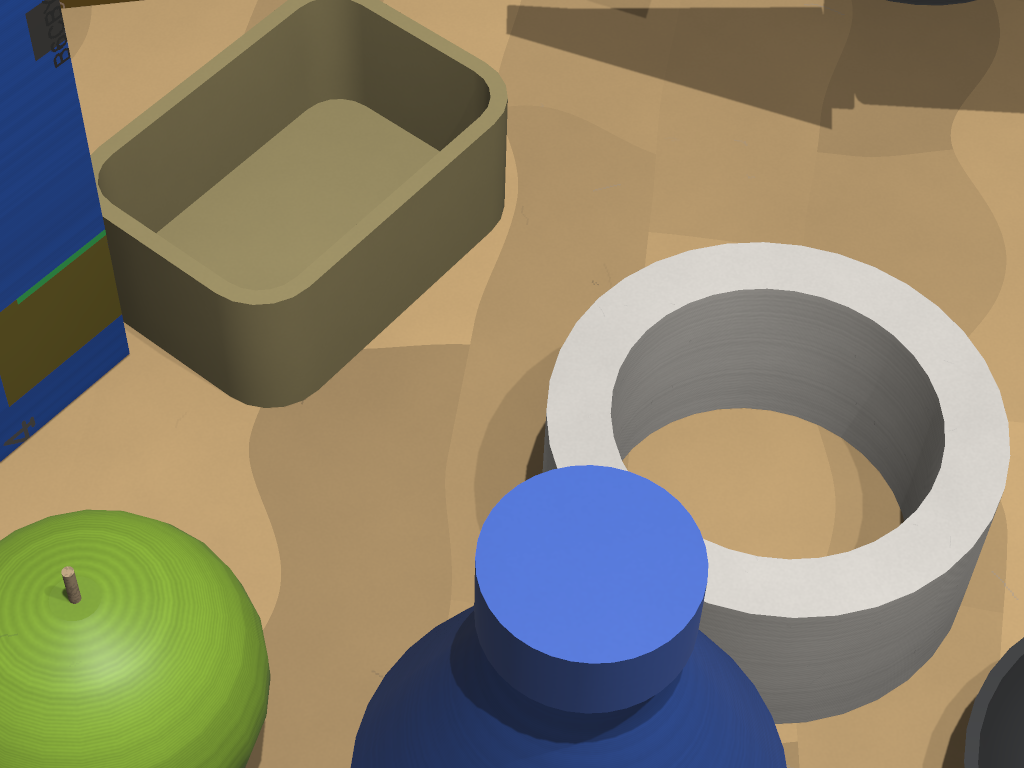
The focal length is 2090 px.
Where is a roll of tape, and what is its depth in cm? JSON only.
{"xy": [836, 379], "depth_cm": 51.6}
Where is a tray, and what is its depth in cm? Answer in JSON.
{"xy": [295, 188], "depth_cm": 57.3}
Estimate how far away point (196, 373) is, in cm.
53.8
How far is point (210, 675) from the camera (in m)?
0.422
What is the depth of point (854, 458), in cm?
52.7
